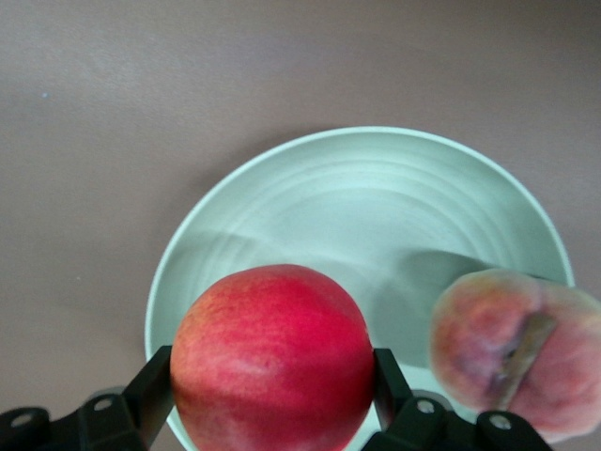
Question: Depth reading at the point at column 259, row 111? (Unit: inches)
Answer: Around 7.6 inches.

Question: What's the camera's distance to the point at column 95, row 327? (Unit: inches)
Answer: Around 8.4 inches.

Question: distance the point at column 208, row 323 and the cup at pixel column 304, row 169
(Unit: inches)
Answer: I don't see any cup in this image.

